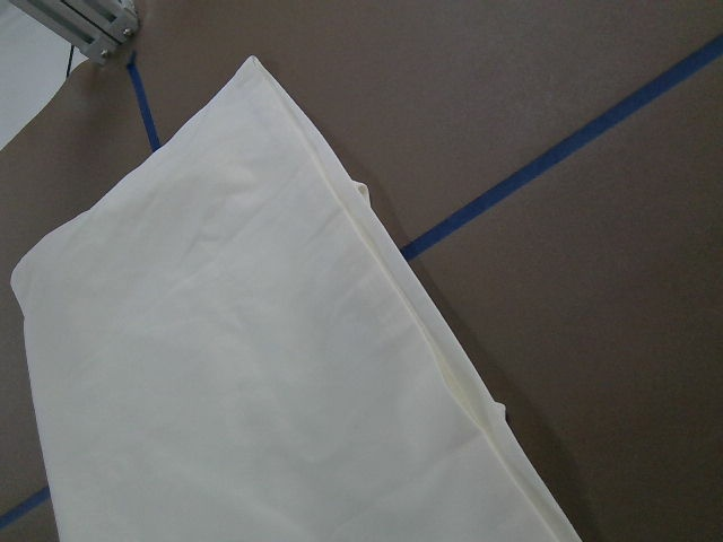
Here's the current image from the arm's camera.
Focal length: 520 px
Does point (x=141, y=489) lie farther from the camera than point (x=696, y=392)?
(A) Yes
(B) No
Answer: A
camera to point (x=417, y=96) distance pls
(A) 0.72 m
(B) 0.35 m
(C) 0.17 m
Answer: B
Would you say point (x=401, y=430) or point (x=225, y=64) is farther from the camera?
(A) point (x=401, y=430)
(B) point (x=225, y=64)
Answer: B
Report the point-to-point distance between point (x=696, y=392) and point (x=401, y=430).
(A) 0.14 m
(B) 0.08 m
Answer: A
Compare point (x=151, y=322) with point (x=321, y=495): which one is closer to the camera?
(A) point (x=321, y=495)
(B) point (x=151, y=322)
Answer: A
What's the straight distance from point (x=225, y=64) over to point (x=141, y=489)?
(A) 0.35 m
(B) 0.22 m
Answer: A
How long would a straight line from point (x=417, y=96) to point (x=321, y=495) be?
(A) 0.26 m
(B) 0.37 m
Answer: A
